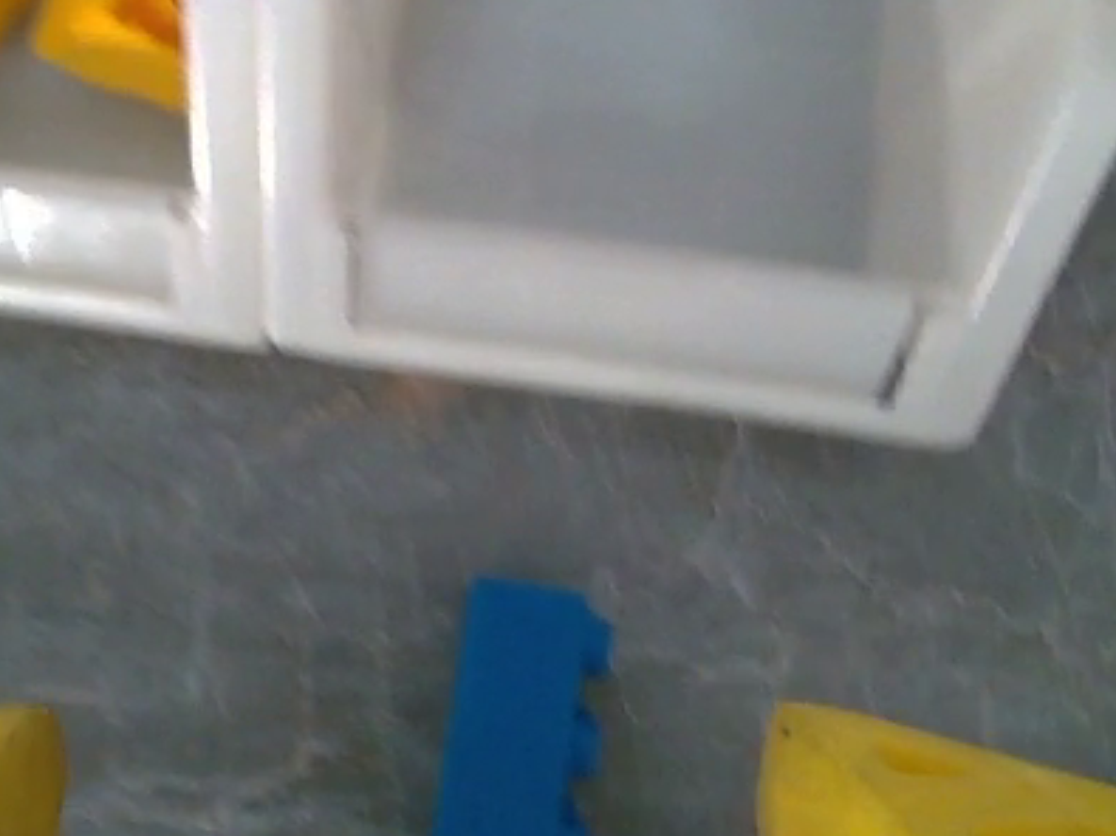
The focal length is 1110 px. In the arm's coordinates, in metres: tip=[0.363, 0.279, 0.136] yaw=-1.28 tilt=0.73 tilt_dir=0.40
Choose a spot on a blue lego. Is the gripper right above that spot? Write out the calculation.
Blue lego: pixel (518, 735)
Spot straight below the gripper: (466, 707)
Error right in the picture: about 0.008 m
Error up in the picture: about -0.004 m
Picture right, in the arm's axes = (cos(yaw), sin(yaw)) = (cos(-1.28), sin(-1.28)) = (0.287, -0.958)
Picture up, in the arm's axes = (-sin(yaw), cos(yaw)) = (0.958, 0.287)
Move = error right * picture right + error up * picture up = 0.008 * (0.287, -0.958) + (-0.004) * (0.958, 0.287) = (-0.002, -0.009) m
New position = tip + move = (0.363, 0.279) + (-0.002, -0.009) = (0.361, 0.270) m
Distance to move = sqrt((-0.002)^2 + (-0.009)^2) = 0.009 m
Lined up (within 0.02 m)? 0.009 < 0.02, so yes
